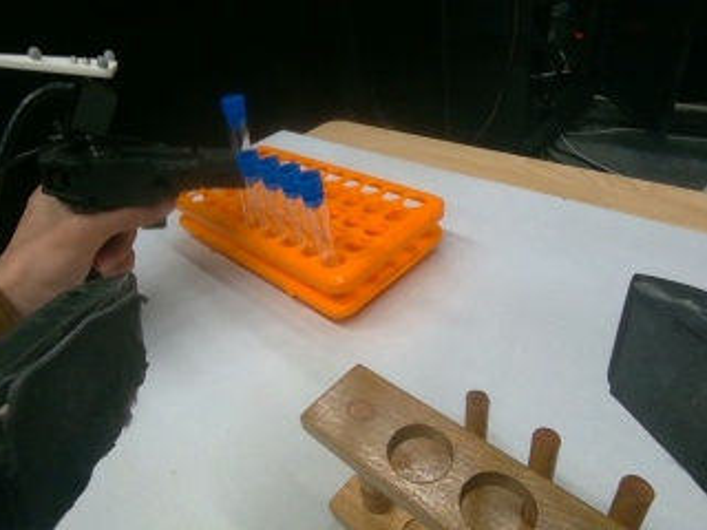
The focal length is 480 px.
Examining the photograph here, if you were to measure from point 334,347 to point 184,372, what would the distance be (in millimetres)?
107

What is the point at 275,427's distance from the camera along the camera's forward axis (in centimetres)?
28.6

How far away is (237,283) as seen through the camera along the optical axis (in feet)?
1.332

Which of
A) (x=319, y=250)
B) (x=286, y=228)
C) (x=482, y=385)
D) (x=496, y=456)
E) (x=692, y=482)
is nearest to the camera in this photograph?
(x=496, y=456)

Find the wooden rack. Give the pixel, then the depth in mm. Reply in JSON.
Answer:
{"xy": [434, 453], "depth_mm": 174}

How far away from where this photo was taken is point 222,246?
422 mm

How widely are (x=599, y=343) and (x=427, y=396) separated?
0.113 meters

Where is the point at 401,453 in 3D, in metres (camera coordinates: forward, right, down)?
(0.176, 0.017, 0.069)

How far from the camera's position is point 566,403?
274mm

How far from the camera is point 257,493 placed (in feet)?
0.832

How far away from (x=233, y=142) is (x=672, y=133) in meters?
1.965

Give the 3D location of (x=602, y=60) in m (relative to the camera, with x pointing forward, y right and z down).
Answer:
(1.932, 0.973, -0.804)

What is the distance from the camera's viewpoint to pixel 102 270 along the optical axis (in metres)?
0.320

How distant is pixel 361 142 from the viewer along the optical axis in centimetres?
64.9

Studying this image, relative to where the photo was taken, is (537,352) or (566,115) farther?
(566,115)

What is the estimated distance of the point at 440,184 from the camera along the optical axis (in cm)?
48.9

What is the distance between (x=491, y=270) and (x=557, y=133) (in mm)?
1731
